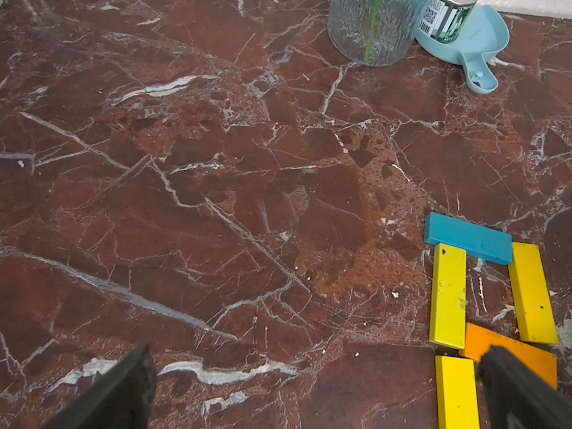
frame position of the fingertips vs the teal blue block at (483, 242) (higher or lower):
lower
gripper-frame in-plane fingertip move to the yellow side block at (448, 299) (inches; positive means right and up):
+5.0, -6.0
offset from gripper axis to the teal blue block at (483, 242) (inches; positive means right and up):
+6.9, -4.9
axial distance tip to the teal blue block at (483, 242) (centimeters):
21.7
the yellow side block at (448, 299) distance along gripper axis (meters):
0.170
